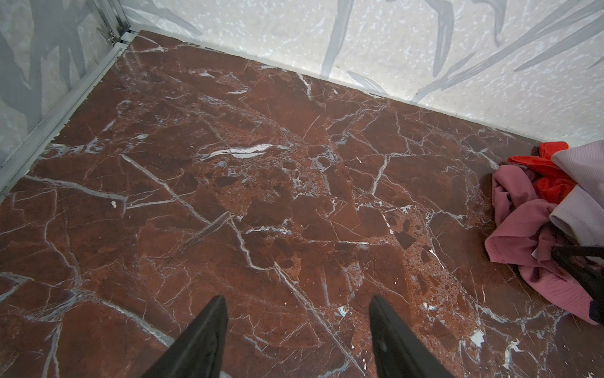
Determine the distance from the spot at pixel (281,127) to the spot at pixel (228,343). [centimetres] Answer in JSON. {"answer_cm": 26.7}
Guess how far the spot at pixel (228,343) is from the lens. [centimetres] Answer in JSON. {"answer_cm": 20.6}
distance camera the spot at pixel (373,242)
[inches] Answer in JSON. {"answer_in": 11.2}
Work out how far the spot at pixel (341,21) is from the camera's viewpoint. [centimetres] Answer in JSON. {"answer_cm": 35.8}
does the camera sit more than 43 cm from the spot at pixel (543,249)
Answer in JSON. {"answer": false}
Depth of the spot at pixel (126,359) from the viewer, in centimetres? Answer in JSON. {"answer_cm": 18.7}
